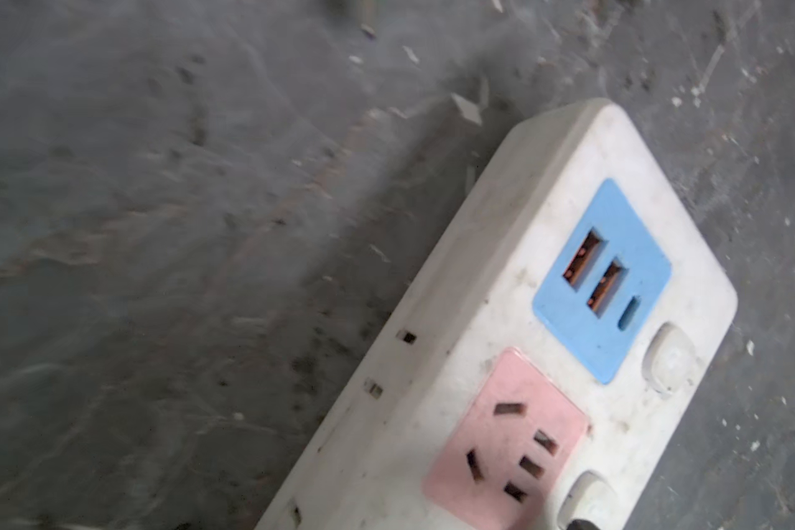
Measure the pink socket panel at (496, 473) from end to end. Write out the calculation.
Real size: about 3.4 cm
Edge pixels: (466, 523), (552, 384)
Apparent size = sqrt((552 - 466)^2 + (523 - 384)^2) = 163 px
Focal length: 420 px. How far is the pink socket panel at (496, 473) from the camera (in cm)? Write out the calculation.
Distance from the camera = focal length * real size / apparent size = 420 * 3.4 / 163 = 8.8 cm
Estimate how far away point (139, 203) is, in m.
0.083
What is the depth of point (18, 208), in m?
0.076
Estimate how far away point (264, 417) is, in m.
0.099
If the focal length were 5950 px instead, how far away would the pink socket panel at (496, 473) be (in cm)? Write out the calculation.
Distance from the camera = focal length * real size / apparent size = 5950 * 3.4 / 163 = 124.1 cm
